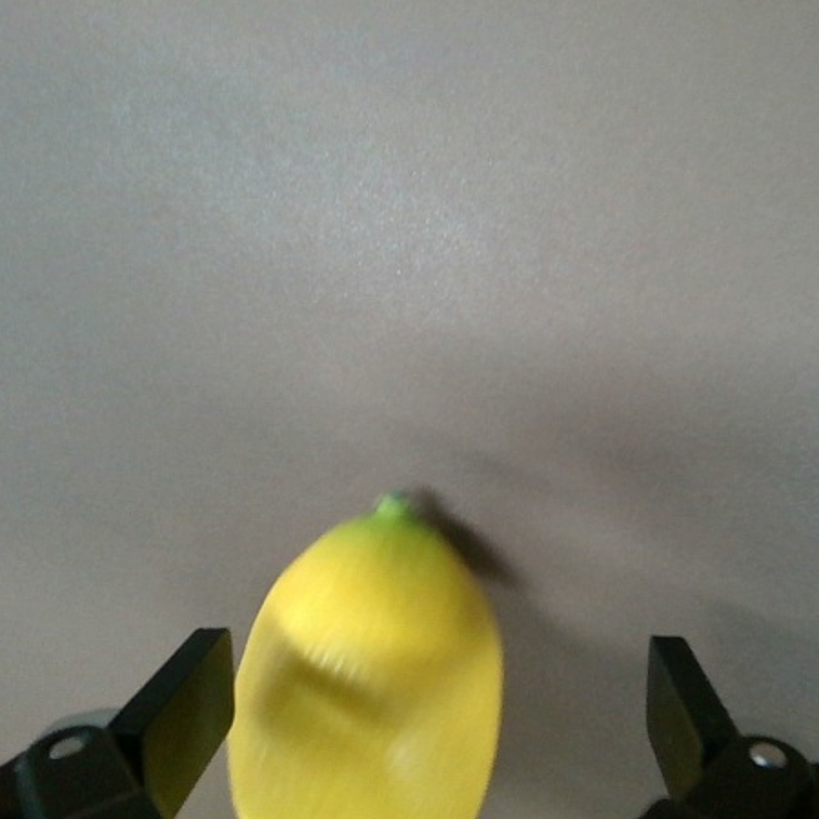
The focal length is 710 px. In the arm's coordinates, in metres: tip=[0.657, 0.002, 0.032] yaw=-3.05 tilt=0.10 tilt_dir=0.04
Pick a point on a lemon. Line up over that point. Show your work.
Lemon: pixel (368, 672)
Going straight down, the gripper lands at: (441, 669)
Error right in the picture ≈ -0.011 m
Error up in the picture ≈ 0.008 m
Picture right, in the arm's axes = (cos(yaw), sin(yaw)) = (cos(-3.05), sin(-3.05)) = (-0.996, -0.091)
Picture up, in the arm's axes = (-sin(yaw), cos(yaw)) = (0.091, -0.996)
Move = error right * picture right + error up * picture up = -0.011 * (-0.996, -0.091) + 0.008 * (0.091, -0.996) = (0.012, -0.007) m
Target = tip + move = (0.657, 0.002) + (0.012, -0.007) = (0.669, -0.005) m
Length of the move = sqrt(0.012^2 + (-0.007)^2) = 0.014 m
Lined up before the move (within 0.02 m)? 0.014 < 0.02, so yes
